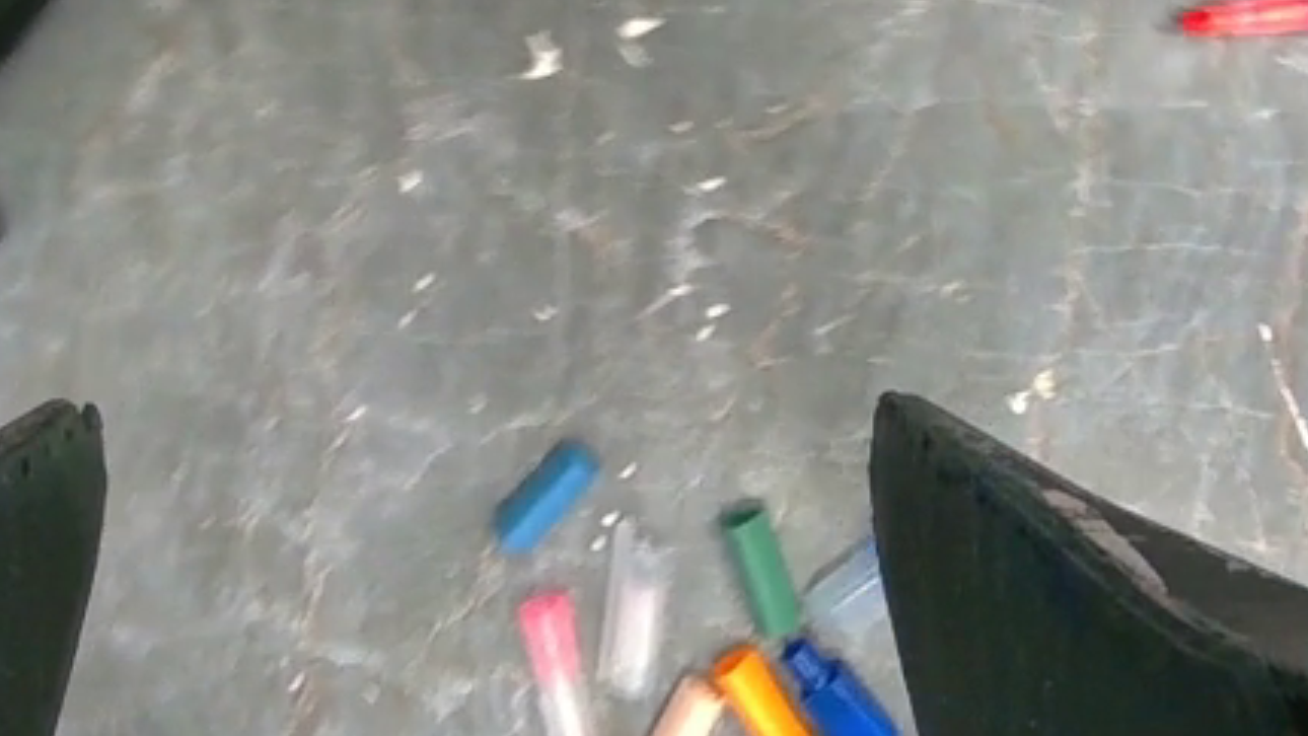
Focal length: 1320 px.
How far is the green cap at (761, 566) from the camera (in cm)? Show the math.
Physical size ≈ 3.5 cm
Opposite edges: (738, 502), (786, 636)
Size in pixels = √((786 − 738)² + (636 − 502)²) = 142 px
Distance from the camera = focal length × physical size ÷ size in pixels = 1320 × 3.5 ÷ 142 = 32.5 cm
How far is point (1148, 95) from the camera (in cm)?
29.8
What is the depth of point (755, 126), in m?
0.318
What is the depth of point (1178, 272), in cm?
30.1
